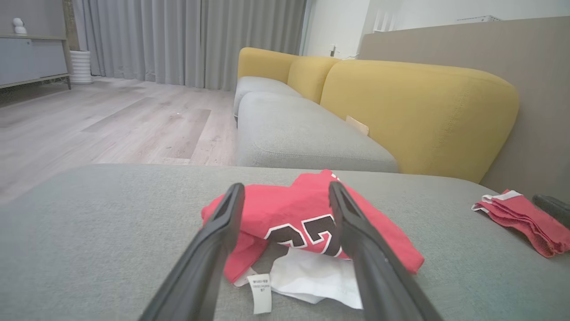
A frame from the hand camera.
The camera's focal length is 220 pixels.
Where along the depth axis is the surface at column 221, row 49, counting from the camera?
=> Around 327.9 centimetres.
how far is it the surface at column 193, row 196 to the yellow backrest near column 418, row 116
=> Roughly 80.2 centimetres in a straight line.
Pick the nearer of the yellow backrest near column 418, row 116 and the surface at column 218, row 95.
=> Should be the yellow backrest near column 418, row 116.
